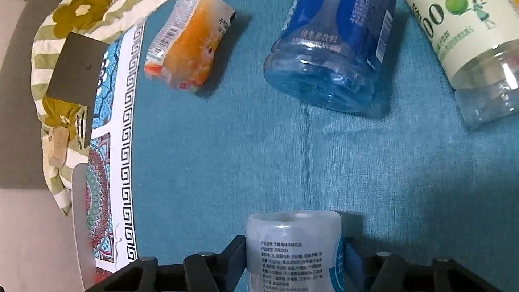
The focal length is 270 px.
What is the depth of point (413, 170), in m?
0.157
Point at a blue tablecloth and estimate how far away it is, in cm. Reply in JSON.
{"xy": [252, 158], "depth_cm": 20.8}
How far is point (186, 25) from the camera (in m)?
0.180
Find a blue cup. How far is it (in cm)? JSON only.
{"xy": [334, 31], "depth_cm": 11.8}
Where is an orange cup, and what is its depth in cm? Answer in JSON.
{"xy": [189, 40], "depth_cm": 18.4}
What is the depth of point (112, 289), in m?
0.067
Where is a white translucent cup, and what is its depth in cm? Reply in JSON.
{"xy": [294, 263], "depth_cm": 11.5}
